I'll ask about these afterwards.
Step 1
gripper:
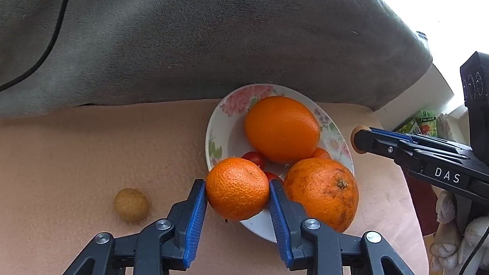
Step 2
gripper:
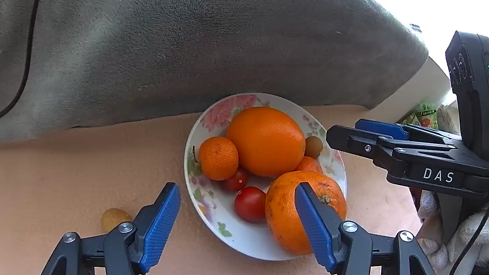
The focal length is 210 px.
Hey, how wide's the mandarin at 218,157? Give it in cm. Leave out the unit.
3.3

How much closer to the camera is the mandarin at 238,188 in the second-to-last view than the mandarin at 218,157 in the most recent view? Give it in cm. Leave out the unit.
5.8

